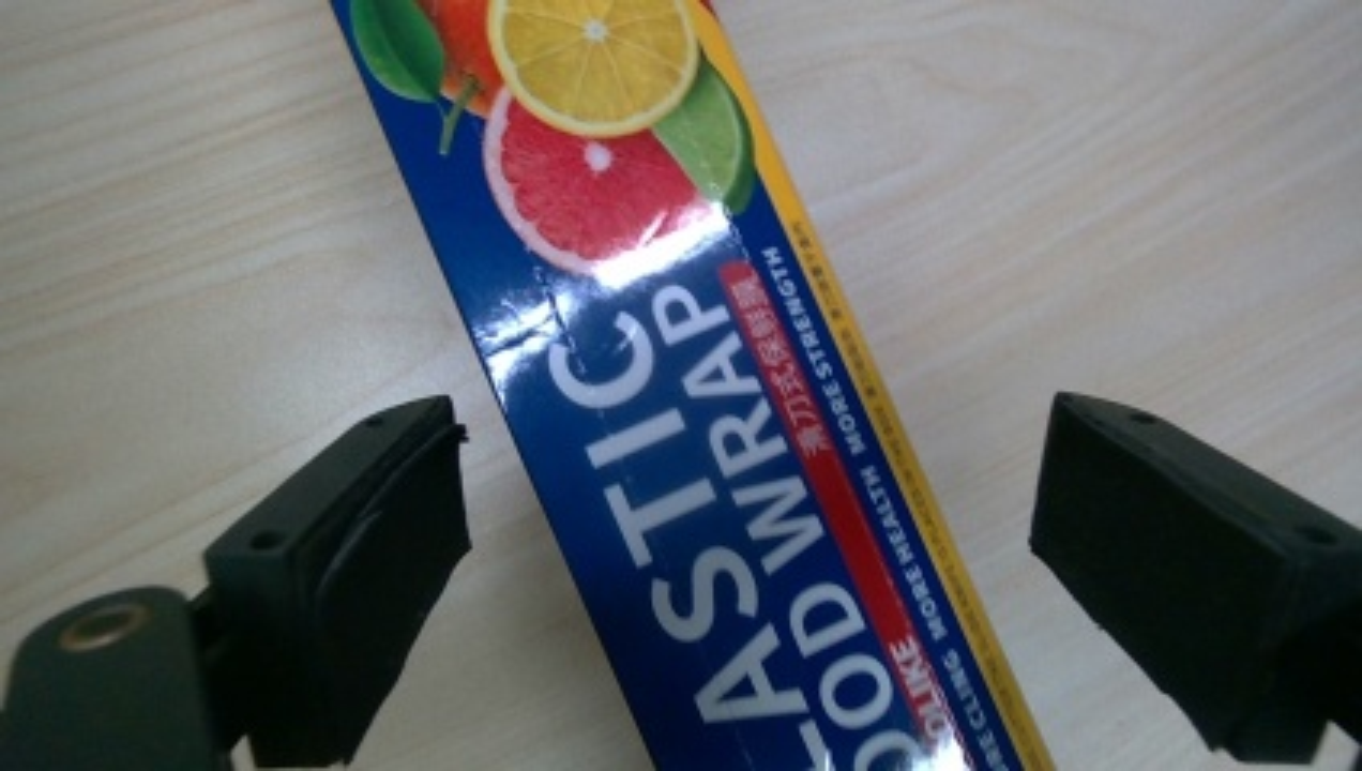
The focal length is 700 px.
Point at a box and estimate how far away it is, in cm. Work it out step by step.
Location: (730, 486)
Edge pixels: (526, 457), (848, 314)
Size in pixels = sqrt((848 - 526)^2 + (457 - 314)^2) = 352 px
Actual size: about 5.0 cm
Distance from the camera = focal length * actual size / size in pixels = 700 * 5.0 / 352 = 9.9 cm
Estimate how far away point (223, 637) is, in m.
0.06
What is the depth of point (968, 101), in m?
0.16
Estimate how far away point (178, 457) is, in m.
0.14
